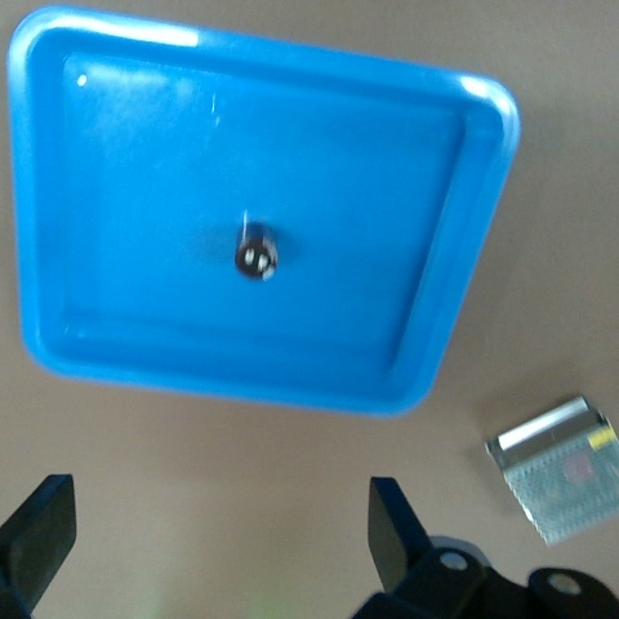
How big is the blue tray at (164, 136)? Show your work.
True size ≈ 33.2 cm
Opposite edges: (15, 183), (477, 256)
Size in the image = √((477 − 15)² + (256 − 183)²) = 468 px
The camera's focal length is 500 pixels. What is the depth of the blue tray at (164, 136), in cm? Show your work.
Depth = focal length × true size ÷ size in the image = 500 × 33.2 ÷ 468 = 35.5 cm
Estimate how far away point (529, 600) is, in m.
0.10
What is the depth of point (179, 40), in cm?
30.3
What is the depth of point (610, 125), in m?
0.36
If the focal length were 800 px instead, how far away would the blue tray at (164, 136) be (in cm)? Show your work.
Depth = focal length × true size ÷ size in the image = 800 × 33.2 ÷ 468 = 56.8 cm
